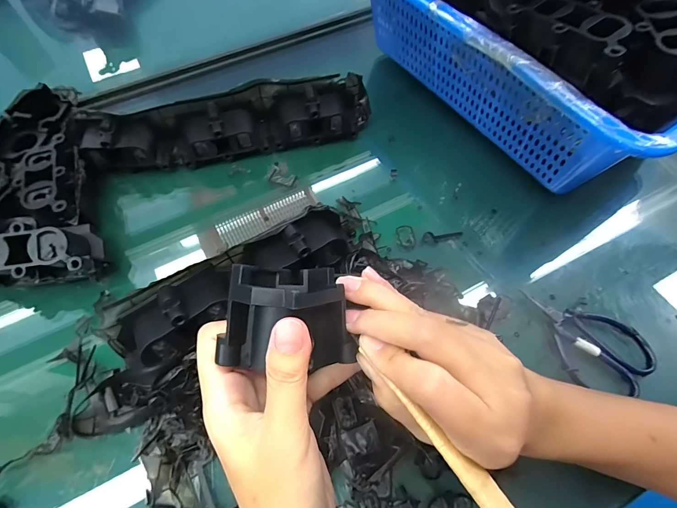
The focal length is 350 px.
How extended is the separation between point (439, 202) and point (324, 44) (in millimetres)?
280

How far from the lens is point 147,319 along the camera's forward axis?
0.884 ft

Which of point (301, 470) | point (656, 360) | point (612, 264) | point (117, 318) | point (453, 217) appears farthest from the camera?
point (453, 217)

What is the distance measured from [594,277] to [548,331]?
81mm

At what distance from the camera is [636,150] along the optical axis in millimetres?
255

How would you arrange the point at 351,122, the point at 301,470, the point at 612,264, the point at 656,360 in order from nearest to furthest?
the point at 301,470, the point at 656,360, the point at 612,264, the point at 351,122

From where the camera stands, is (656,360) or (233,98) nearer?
(656,360)

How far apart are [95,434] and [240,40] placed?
77.7 centimetres

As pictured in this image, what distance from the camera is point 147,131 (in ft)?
1.234

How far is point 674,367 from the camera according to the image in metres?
0.302

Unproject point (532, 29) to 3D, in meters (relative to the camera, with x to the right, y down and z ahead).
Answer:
(0.154, -0.178, 0.285)

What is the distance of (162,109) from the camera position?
35.8 cm

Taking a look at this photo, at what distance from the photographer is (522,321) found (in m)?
0.317

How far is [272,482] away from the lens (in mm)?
151

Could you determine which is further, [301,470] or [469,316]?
[469,316]

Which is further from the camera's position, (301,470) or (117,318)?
(117,318)

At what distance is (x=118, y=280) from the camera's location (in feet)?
1.130

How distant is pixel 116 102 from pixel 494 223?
20.01 inches

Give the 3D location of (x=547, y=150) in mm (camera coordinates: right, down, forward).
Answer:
(198, -98, 338)

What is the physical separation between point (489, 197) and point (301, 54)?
338 mm

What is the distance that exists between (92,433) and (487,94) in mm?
467

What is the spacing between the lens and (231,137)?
0.375 meters

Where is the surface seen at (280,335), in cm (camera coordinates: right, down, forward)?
(-2.6, 3.6, 15.5)
